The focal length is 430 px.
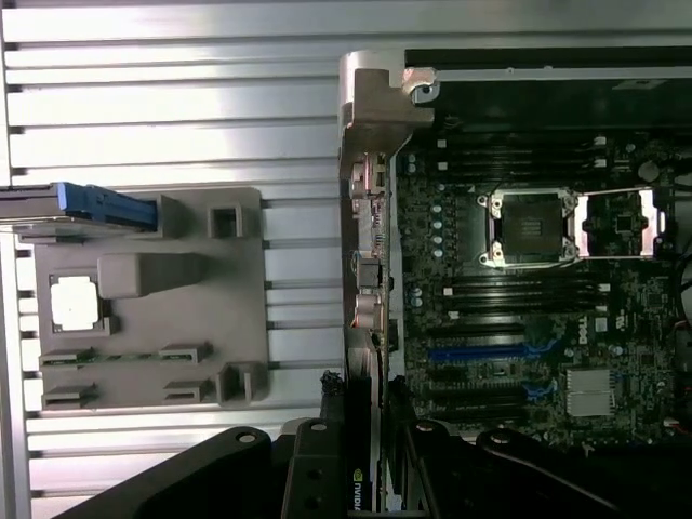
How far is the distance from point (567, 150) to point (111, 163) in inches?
17.27

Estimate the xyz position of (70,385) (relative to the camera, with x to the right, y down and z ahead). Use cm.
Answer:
(-26.6, 11.7, 40.8)

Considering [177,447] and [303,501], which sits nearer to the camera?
[303,501]

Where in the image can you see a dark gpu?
[357,493]

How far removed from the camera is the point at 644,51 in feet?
0.823

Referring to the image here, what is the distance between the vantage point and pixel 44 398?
38.6cm

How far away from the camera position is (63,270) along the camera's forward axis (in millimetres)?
399

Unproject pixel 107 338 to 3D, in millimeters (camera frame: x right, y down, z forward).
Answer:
(-230, 72, 410)

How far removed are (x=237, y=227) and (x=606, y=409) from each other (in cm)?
38.7

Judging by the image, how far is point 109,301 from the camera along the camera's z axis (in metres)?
0.409

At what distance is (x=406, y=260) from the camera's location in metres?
0.402

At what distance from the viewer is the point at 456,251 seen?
0.400 m

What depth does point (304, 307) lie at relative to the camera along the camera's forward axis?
16.58 inches

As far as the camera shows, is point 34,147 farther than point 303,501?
Yes

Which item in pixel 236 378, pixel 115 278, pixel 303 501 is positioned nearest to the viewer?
pixel 303 501

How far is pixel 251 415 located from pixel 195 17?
1.295ft

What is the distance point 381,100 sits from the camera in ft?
0.389

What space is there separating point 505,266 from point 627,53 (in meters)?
0.199

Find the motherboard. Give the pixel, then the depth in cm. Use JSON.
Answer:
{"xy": [520, 324], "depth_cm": 40.4}
